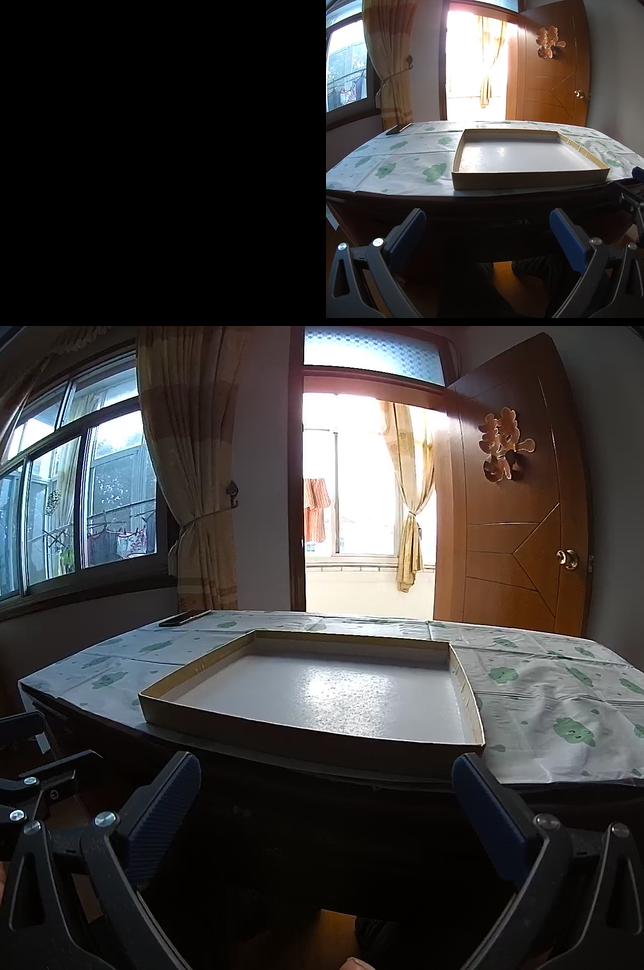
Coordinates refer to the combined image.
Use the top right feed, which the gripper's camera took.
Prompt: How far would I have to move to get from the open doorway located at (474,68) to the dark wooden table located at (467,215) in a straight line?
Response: 3.228 m

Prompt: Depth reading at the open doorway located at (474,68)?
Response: 2.754 m

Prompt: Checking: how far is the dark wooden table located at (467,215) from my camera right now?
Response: 0.219 m

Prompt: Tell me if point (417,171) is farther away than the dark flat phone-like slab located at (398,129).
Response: nope

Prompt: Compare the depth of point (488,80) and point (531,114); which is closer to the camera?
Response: point (531,114)

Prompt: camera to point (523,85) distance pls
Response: 1.408 m

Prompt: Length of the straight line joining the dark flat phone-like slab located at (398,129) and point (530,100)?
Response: 1.227 m

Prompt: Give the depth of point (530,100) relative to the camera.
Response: 1.373 m

